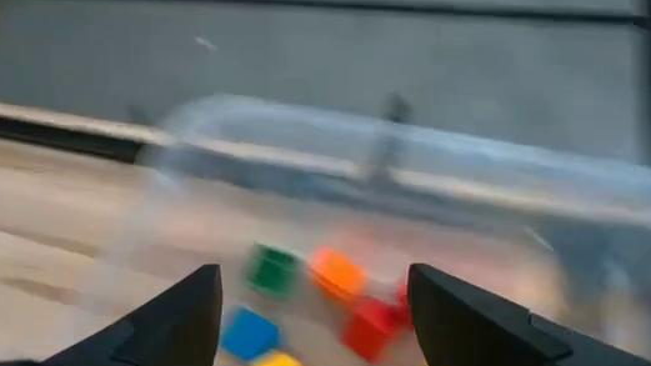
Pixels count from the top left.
**If a tracker's offset is estimated x minus true x (rightward positive), and it put the estimate on the green block at [271, 271] when the truth was the small red cube block at [369, 332], is the offset negative or positive?**
negative

**With a horizontal ruler's zero at the left edge of the photo, which has the larger reading, the green block at [271, 271] or the small red cube block at [369, 332]?**
the small red cube block

**In a NumPy image array indexed as img[row, col] with row 0 at the top, is the row index of the small red cube block at [369, 332] smaller than that of the green block at [271, 271]?**
no

